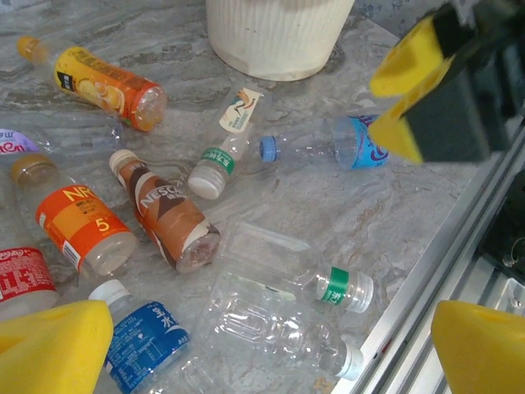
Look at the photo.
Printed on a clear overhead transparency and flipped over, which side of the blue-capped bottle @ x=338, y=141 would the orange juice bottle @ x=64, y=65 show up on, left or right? Right.
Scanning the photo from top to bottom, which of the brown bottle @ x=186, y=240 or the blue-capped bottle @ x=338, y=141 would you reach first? The blue-capped bottle.
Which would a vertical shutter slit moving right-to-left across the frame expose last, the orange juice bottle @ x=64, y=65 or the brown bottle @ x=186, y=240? The orange juice bottle.
